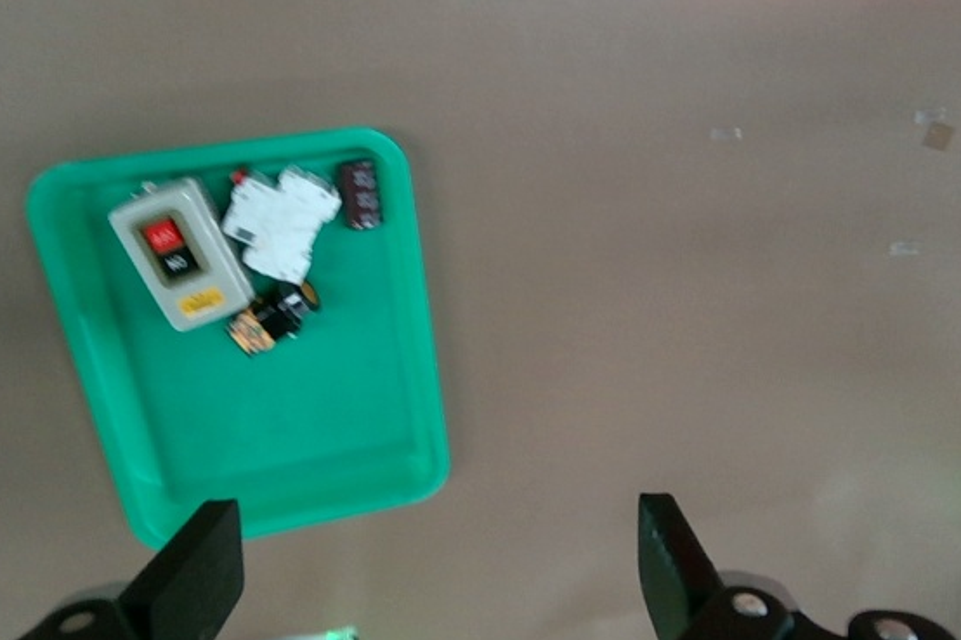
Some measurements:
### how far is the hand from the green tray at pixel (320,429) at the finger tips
449 mm

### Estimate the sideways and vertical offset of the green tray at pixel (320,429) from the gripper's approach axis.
left 135 mm, down 125 mm

